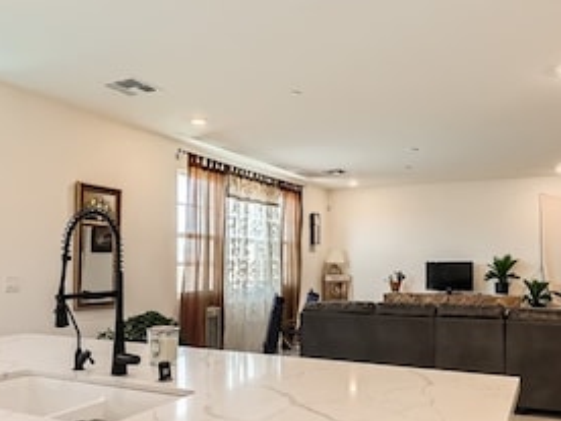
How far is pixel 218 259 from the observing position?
610 centimetres

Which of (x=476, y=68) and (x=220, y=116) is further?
(x=220, y=116)

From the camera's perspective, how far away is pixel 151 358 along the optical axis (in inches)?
71.6

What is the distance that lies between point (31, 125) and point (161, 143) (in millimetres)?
1435

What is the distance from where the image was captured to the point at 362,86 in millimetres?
3848

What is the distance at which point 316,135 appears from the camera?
5297 millimetres

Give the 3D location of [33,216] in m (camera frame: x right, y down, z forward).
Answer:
(-1.84, 0.06, 4.06)

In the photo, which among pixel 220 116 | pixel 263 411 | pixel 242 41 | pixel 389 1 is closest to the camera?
pixel 263 411

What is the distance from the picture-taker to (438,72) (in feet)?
11.6

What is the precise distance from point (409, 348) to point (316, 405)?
333 cm

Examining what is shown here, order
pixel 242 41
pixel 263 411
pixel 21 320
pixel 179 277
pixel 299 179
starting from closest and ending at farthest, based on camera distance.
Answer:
pixel 263 411, pixel 242 41, pixel 21 320, pixel 179 277, pixel 299 179

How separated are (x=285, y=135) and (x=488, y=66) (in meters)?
2.31

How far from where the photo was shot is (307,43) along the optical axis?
10.3 ft

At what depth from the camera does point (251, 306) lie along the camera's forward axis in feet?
21.8

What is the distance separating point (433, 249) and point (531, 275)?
148cm

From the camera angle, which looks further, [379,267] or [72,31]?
[379,267]

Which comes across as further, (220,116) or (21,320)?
(220,116)

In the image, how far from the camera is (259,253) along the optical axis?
7000 millimetres

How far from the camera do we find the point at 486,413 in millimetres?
1279

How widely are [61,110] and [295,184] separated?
4.24 meters

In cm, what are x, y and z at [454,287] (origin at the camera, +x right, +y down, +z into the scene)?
(268, 120, 785)

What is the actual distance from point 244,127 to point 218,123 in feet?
0.87

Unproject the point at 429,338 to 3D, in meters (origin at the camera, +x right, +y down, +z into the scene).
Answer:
(1.30, 1.11, 4.39)
